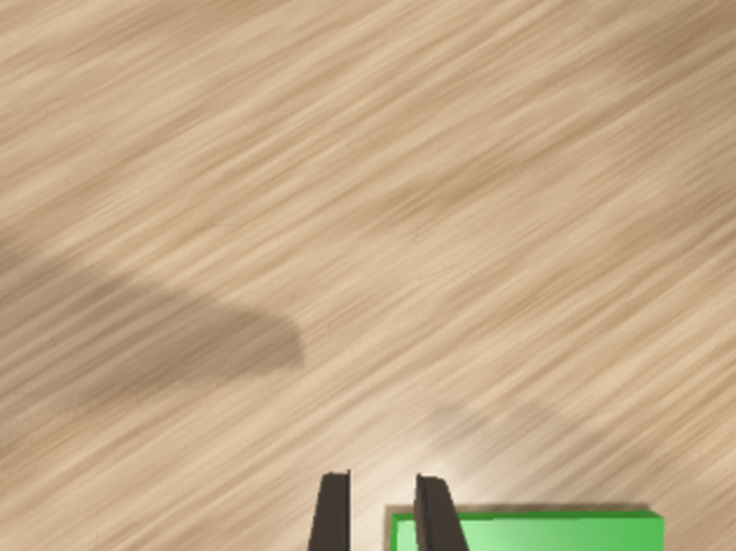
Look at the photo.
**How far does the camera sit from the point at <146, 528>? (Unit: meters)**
0.178 m.

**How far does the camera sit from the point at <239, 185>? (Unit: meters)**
0.181 m.

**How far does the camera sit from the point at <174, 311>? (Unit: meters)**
0.178 m.

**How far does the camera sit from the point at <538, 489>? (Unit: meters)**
0.205 m.

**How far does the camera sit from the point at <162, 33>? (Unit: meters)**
0.174 m.

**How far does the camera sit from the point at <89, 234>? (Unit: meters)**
0.172 m.

